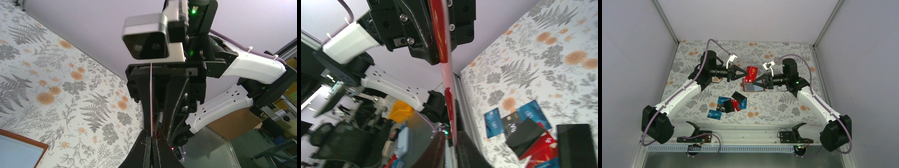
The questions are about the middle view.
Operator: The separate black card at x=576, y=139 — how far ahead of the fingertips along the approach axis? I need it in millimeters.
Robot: 141 mm
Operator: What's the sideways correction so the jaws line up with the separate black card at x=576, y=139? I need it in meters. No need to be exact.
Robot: right by 0.23 m
